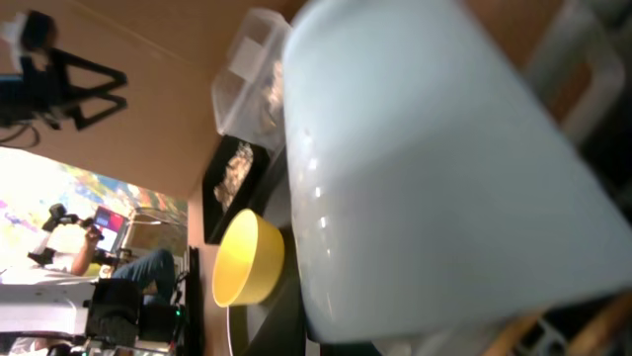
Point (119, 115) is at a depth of 0.882 m.
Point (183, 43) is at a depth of 0.846 m.
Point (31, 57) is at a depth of 0.382 m.
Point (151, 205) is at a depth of 2.747 m.
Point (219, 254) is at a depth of 0.442 m.
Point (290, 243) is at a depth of 0.393 m.
